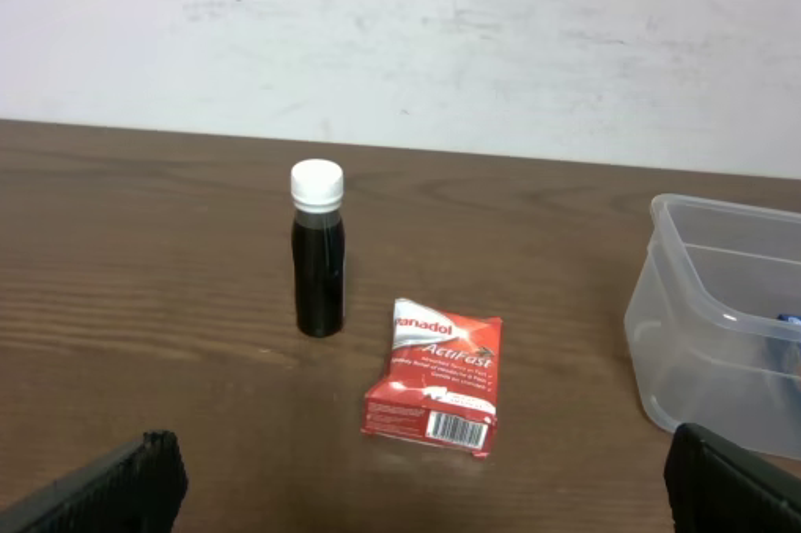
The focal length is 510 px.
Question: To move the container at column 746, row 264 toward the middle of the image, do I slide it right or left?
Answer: left

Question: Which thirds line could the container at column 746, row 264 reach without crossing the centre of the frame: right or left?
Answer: right

